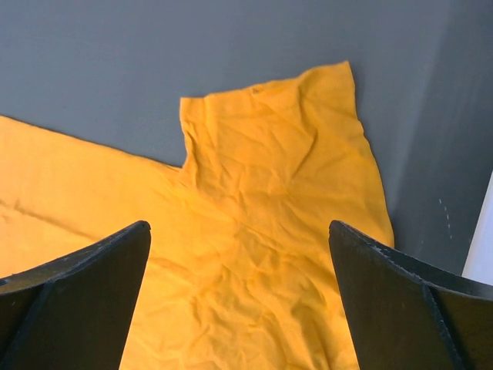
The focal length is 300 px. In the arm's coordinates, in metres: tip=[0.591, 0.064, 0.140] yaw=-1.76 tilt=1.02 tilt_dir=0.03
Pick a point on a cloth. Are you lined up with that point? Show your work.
Cloth: pixel (240, 293)
Spot straight below the gripper: (282, 225)
Offset right in the picture ≈ -0.038 m
Offset up in the picture ≈ -0.059 m
Picture right, in the arm's axes = (cos(yaw), sin(yaw)) = (cos(-1.76), sin(-1.76)) = (-0.188, -0.982)
Picture up, in the arm's axes = (-sin(yaw), cos(yaw)) = (0.982, -0.188)
Move = offset right × picture right + offset up × picture up = -0.038 × (-0.188, -0.982) + (-0.059) × (0.982, -0.188) = (-0.051, 0.048) m
New position = tip + move = (0.591, 0.064) + (-0.051, 0.048) = (0.540, 0.112) m
Distance to move = √((-0.051)² + 0.048²) = 0.070 m
Lined up (within 0.02 m)? 0.070 ≥ 0.02, so no
